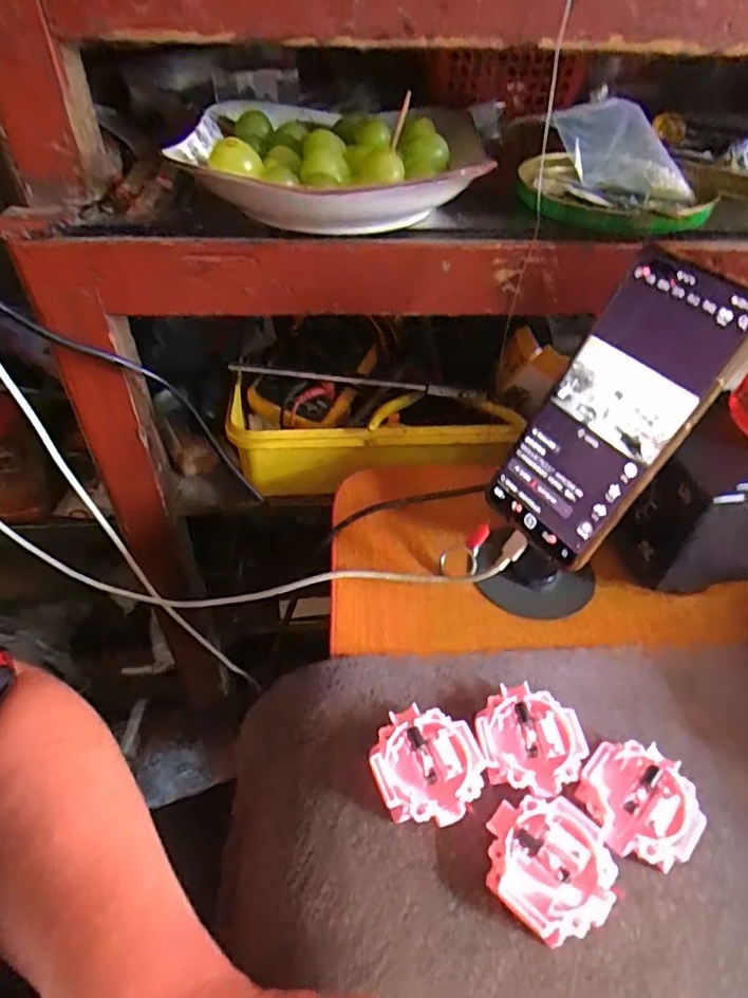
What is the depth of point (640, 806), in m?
0.28
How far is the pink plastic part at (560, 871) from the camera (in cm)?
26.4
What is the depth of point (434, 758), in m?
0.28
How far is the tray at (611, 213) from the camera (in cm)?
41.1
